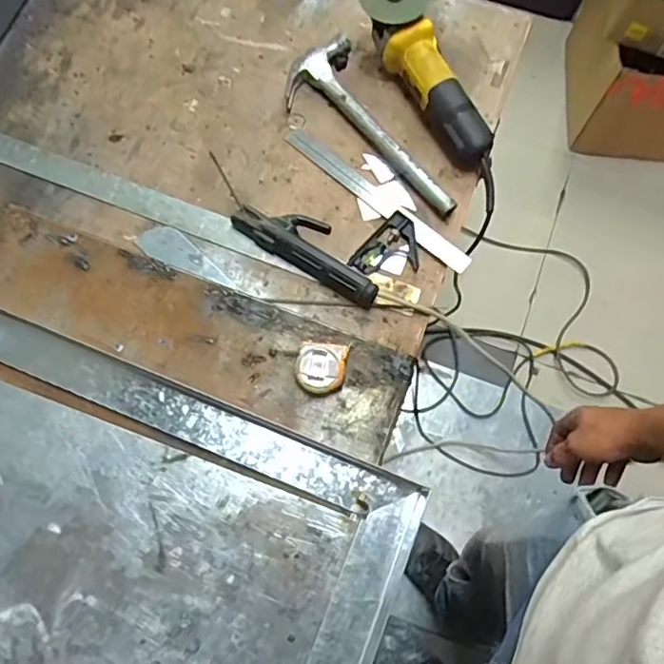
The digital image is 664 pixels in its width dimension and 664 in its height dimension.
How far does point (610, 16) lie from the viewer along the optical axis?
4.276ft

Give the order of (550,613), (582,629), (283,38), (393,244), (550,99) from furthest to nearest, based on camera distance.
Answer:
(550,99), (283,38), (393,244), (550,613), (582,629)

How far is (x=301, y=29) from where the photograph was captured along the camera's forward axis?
0.849 meters

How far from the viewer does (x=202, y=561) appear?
0.607 metres

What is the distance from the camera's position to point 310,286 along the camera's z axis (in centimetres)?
71.6

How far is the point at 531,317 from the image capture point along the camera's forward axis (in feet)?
4.670

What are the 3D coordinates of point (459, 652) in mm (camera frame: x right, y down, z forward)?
(275, 687, 1208)

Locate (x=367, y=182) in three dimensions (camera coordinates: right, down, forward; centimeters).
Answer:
(4.8, -20.1, 75.4)

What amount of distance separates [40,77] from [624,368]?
1.359 meters

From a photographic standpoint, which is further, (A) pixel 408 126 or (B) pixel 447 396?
(B) pixel 447 396

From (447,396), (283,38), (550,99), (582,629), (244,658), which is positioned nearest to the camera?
(582,629)

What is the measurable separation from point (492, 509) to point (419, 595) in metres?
0.253

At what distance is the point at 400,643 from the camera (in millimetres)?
1216

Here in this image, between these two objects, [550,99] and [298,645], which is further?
[550,99]

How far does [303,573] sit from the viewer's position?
0.606m

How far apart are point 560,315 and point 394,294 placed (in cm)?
87.3

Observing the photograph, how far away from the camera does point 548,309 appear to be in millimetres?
1434

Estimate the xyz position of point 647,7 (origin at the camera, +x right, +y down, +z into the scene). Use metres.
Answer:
(0.670, -0.690, 1.196)

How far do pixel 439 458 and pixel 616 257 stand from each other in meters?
0.803

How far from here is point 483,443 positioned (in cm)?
131.1

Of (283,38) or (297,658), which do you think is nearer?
(297,658)

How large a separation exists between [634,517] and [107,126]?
782 millimetres

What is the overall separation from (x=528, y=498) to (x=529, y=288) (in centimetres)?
51.9
